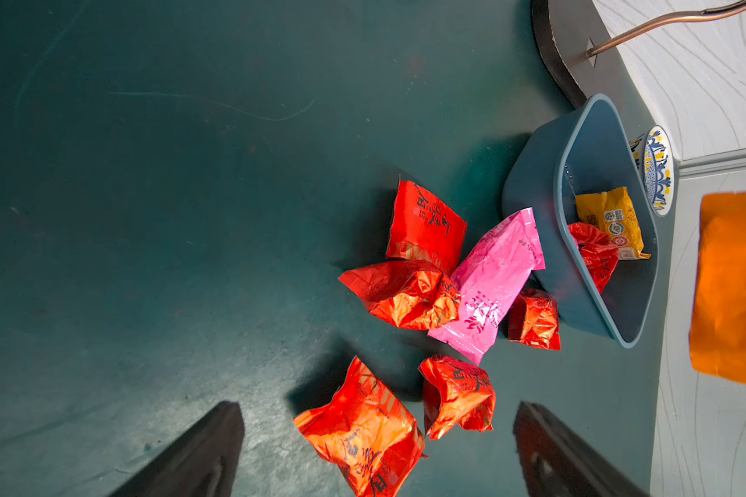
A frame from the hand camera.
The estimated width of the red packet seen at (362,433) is 7 cm.
